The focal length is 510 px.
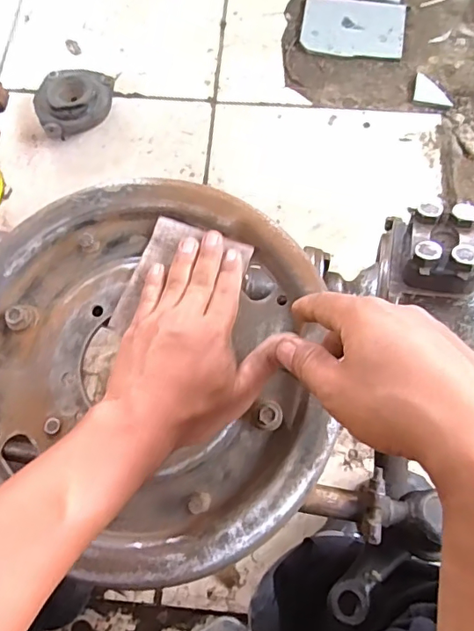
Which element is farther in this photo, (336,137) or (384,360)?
(336,137)

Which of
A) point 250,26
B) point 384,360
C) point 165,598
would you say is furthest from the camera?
point 250,26

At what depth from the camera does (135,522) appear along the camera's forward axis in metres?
0.365

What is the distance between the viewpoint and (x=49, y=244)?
40.5 centimetres

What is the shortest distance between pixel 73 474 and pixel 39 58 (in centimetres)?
87.2

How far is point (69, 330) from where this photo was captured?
0.396m

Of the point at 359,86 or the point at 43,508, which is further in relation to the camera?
the point at 359,86

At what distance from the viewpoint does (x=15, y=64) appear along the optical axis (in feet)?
2.960

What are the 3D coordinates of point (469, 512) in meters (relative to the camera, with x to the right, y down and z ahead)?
(0.089, 0.076, 0.194)

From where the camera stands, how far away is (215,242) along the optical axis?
39.6 centimetres

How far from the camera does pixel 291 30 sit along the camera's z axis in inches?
35.72

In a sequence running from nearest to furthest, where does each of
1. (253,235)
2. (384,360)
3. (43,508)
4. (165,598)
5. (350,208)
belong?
1. (384,360)
2. (43,508)
3. (253,235)
4. (165,598)
5. (350,208)

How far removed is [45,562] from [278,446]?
172 mm

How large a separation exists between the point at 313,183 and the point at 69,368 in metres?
0.580

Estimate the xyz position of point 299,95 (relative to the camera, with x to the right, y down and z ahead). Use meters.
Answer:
(0.108, -0.383, 0.874)

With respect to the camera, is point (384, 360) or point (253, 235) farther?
point (253, 235)

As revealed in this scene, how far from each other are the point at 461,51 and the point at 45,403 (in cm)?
91.5

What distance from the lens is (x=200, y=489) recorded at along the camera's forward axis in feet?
1.219

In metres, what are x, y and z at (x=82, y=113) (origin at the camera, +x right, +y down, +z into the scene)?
(-0.256, -0.333, 0.832)

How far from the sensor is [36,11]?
925 millimetres

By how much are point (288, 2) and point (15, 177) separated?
0.585 meters

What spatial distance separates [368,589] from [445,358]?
0.244m

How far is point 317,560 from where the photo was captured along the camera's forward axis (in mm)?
550
